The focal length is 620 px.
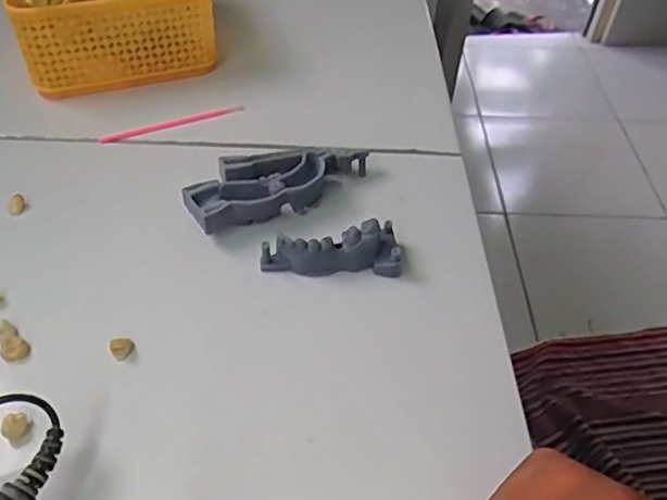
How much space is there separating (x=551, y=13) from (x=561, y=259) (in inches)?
37.08

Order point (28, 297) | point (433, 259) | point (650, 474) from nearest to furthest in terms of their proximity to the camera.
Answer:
point (28, 297)
point (433, 259)
point (650, 474)

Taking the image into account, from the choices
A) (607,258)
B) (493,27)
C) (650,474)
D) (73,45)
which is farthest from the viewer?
(493,27)

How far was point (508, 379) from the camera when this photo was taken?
28.9 cm

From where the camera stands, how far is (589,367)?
1.196 metres

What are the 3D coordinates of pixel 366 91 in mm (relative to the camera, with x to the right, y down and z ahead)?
(24, -117, 456)

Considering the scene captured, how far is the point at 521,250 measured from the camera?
175.7 centimetres

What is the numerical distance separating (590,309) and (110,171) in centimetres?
154.6

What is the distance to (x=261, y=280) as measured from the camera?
1.052ft

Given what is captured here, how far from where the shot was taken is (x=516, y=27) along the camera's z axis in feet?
6.753

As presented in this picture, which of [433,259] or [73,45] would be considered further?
[73,45]

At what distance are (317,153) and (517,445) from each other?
7.56 inches

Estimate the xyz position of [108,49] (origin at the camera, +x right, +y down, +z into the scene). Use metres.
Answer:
(-0.147, -0.131, 0.404)

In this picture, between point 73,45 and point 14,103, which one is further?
point 14,103

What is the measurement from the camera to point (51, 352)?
0.943ft

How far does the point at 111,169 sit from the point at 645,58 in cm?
185.1

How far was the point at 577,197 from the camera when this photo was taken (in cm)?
169.2

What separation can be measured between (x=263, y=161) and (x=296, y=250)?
2.69 inches

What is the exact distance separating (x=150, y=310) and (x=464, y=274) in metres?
0.163

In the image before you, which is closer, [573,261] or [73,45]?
[73,45]

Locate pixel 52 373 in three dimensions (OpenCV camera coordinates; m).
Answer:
(-0.127, 0.056, 0.281)

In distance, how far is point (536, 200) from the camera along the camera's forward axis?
1835 mm

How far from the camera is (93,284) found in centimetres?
31.3
